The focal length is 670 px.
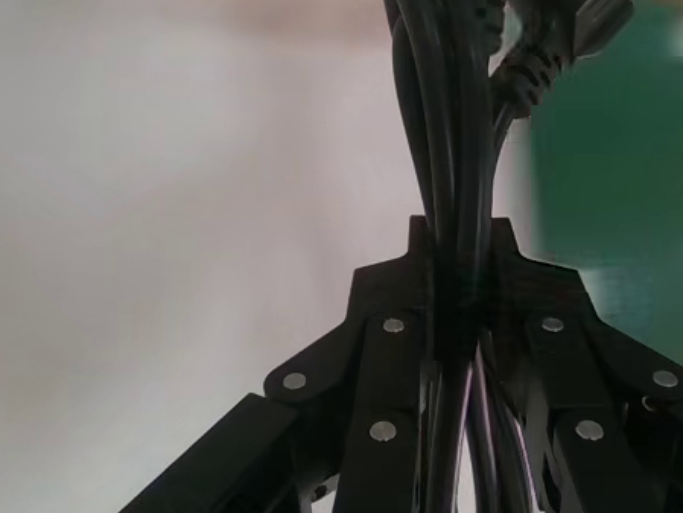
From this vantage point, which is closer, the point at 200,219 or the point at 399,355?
the point at 399,355

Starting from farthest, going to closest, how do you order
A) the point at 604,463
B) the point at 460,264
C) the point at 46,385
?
the point at 46,385
the point at 460,264
the point at 604,463

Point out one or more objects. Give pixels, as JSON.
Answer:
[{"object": "coiled black power cable", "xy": [454, 90]}]

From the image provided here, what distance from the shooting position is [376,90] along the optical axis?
0.949 ft

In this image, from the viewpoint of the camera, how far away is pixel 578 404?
8.8 centimetres

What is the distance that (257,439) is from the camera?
0.090 m

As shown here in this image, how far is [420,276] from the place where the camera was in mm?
127

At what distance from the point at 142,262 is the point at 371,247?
96mm

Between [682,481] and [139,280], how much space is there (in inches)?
7.44

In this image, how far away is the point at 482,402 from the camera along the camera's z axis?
0.128 m

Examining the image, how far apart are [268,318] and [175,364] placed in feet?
0.125

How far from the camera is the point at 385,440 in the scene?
0.279 ft

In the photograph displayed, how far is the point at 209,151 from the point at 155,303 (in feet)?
0.189

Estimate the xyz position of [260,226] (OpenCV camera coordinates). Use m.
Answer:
(-0.030, -0.012, 0.260)

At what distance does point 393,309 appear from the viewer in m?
0.116

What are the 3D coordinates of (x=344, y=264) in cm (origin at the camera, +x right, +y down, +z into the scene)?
(0.2, 0.3, 28.0)

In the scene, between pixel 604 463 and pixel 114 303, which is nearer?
pixel 604 463

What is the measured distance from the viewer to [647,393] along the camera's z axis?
0.298 ft
